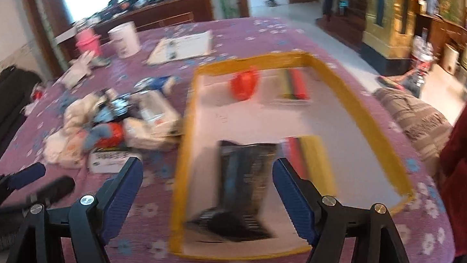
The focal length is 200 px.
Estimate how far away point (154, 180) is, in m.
0.230
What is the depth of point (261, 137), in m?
0.254
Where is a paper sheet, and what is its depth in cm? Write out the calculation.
Position in the image: (182, 46)
Endpoints: (151, 53), (212, 42)
Apparent size = sqrt((212 - 151)^2 + (53 - 42)^2) = 62 px
Real size ≈ 18.7 cm
Distance = focal length * real size / apparent size = 200 * 18.7 / 62 = 60.3 cm
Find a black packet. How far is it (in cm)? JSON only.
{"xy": [242, 183], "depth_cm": 16.5}
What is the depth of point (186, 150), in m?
0.215
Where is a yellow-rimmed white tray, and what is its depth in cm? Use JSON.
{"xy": [368, 121], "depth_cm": 18.6}
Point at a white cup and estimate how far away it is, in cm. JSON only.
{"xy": [123, 39], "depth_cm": 58.7}
